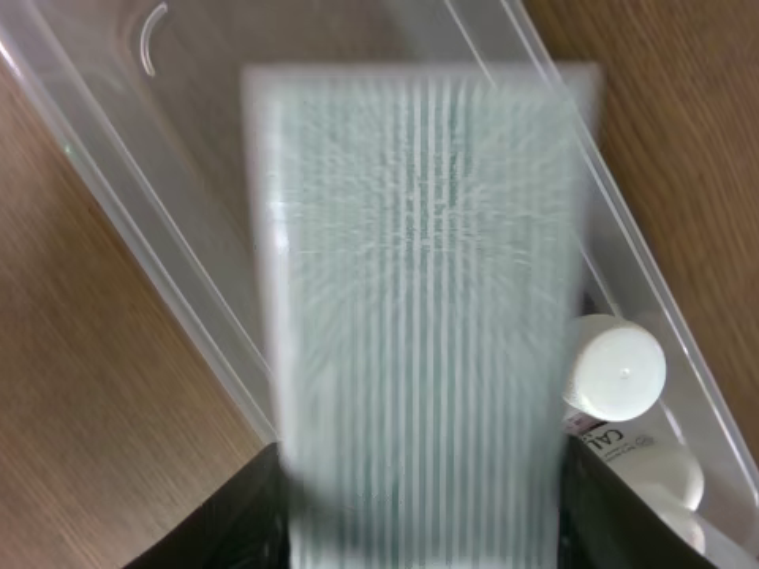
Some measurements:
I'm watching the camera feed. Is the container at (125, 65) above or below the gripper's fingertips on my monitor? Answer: above
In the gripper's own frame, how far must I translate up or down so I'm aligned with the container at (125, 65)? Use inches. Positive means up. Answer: 2.6
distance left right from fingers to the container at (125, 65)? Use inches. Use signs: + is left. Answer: 5.0
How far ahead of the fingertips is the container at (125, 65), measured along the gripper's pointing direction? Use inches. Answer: 7.2
